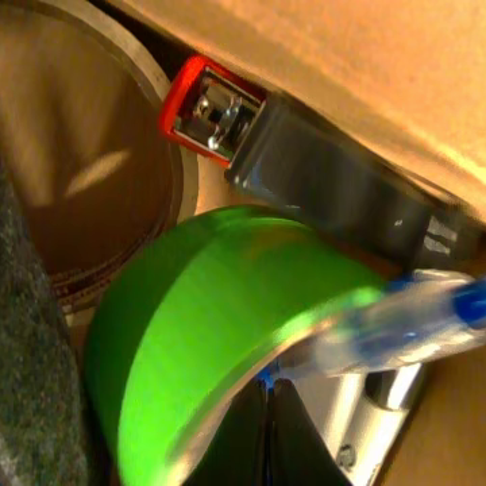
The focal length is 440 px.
Where do I need to move, side to side and up and down, to be pointing at the green tape roll @ <226, 292>?
=> Move 0.9 cm left and 2.2 cm up.
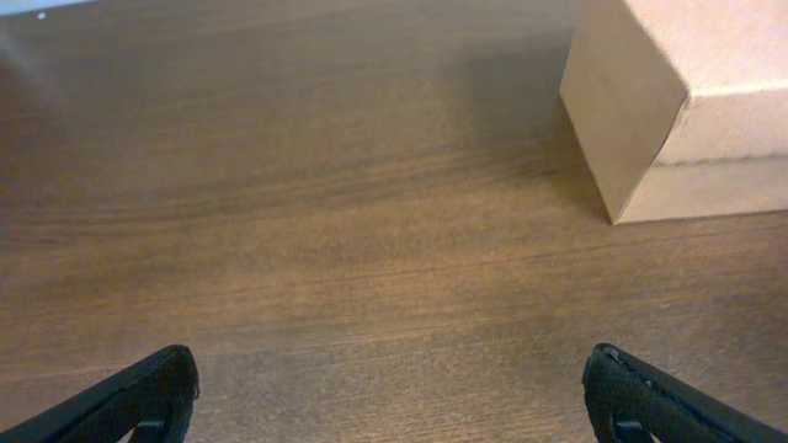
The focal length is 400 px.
Where do I need to move, side to side and up and down, to be pointing at the tan cardboard box @ <674, 87>?
=> Move 12.4 cm right and 4.9 cm up.
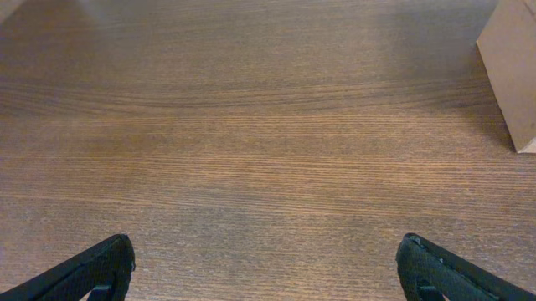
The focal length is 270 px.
Where do I need to move, side to side and up and down, to be pointing at the tan cardboard box @ <507, 40>?
=> Move 19.4 cm right and 5.7 cm up.
